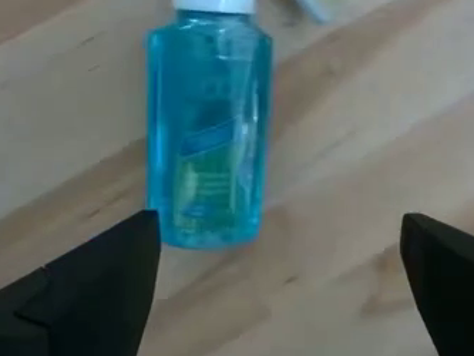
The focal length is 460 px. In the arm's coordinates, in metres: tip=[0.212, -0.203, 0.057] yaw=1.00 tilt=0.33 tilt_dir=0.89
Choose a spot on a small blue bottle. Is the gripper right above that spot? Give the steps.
Small blue bottle: pixel (205, 103)
Spot straight below the gripper: (242, 178)
Error right in the image: about -0.010 m
Error up in the image: about 0.023 m
Image right, in the arm's axes = (cos(yaw), sin(yaw)) = (cos(1.00), sin(1.00)) = (0.540, 0.841)
Image up, in the arm's axes = (-sin(yaw), cos(yaw)) = (-0.841, 0.540)
Move = error right * image right + error up * image up = -0.010 * (0.540, 0.841) + 0.023 * (-0.841, 0.540) = (-0.025, 0.004) m
Goal = tip + move = (0.212, -0.203) + (-0.025, 0.004) = (0.187, -0.199) m
Distance to move = sqrt((-0.025)^2 + 0.004^2) = 0.025 m
Lined up (within 0.02 m)? 0.025 >= 0.02, so no
